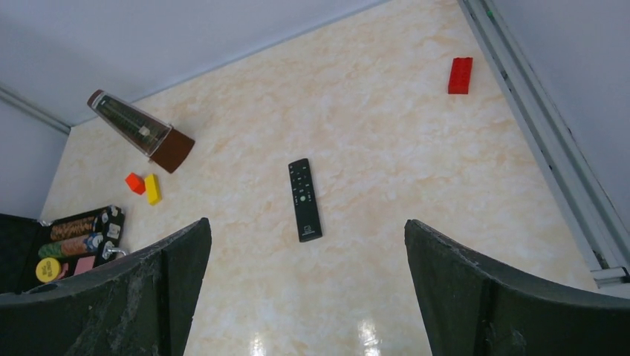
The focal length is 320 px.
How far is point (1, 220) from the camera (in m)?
0.702
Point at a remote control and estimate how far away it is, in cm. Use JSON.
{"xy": [307, 215], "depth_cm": 54.1}
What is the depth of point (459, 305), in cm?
9.4
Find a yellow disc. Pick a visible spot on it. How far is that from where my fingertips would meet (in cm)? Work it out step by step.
Where the fingertips would meet: pixel (306, 224), depth ≈ 14.9 cm
Yellow disc: pixel (49, 266), depth ≈ 68.0 cm
Forward = object depth − fingertip depth = 68.0 − 14.9 = 53.1 cm
Right of the fingertips ≈ -56.6 cm
Down from the fingertips ≈ 16.5 cm
Distance = √(forward² + right² + down²) = √(53.1² + (-56.6)² + 16.5²) = 79.3 cm
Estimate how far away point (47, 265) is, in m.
0.681
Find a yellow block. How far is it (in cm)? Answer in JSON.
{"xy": [154, 196], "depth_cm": 69.1}
